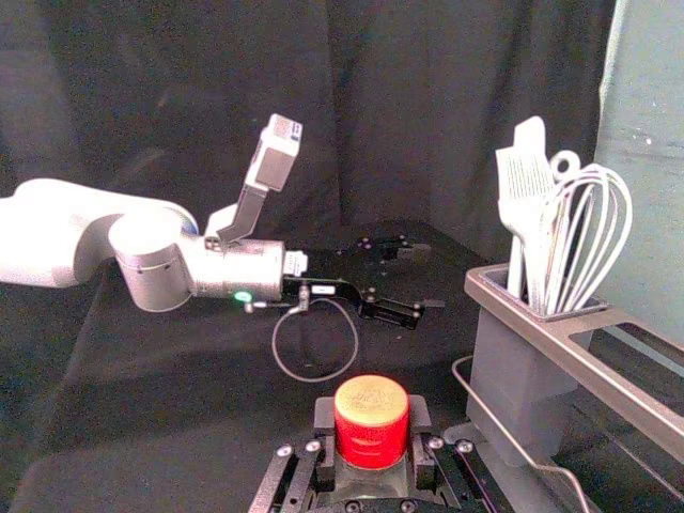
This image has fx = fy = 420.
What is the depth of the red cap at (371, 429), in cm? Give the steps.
True size ≈ 3.0 cm
Edges: (371, 375), (371, 468)
Size in the image = 468 - 375 = 93 px
Depth = focal length * true size / size in the image = 420 * 3.0 / 93 = 13.5 cm
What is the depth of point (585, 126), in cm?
77.1
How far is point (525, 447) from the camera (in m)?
0.283
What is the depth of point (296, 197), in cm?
79.9
